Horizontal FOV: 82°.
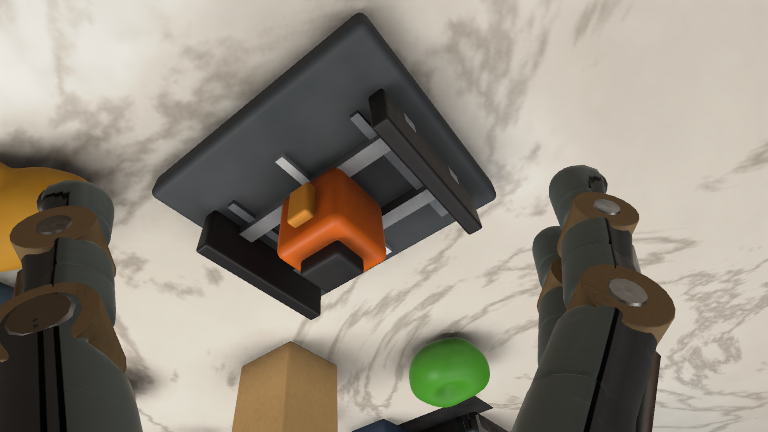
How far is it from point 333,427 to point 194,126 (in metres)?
0.322

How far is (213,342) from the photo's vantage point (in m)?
0.445

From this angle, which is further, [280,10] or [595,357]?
[280,10]

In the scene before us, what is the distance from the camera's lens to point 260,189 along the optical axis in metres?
0.291

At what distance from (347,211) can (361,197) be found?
3.0 cm

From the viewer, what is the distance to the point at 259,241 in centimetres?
31.9

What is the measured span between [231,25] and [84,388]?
0.730ft

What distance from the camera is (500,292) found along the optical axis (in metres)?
0.431

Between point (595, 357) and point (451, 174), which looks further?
point (451, 174)

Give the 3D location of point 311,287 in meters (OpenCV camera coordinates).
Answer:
(-0.057, 0.056, 0.344)

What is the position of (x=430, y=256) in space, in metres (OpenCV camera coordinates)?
(0.041, 0.035, 0.385)

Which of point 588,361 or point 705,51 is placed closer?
point 588,361

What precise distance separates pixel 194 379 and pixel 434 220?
13.75 inches

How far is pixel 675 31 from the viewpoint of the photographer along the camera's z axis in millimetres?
264

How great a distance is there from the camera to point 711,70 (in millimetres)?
285

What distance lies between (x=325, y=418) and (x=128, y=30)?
37.1cm

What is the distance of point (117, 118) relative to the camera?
270 mm

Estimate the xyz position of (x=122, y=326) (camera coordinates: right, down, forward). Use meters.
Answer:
(-0.246, 0.104, 0.414)

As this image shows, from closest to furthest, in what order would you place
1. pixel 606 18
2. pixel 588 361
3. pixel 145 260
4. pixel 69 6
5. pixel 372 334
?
1. pixel 588 361
2. pixel 69 6
3. pixel 606 18
4. pixel 145 260
5. pixel 372 334

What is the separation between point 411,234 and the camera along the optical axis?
33.3 cm

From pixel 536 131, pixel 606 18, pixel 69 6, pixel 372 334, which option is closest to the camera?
pixel 69 6

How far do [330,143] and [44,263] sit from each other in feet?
0.647

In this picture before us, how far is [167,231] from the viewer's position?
33.7 cm
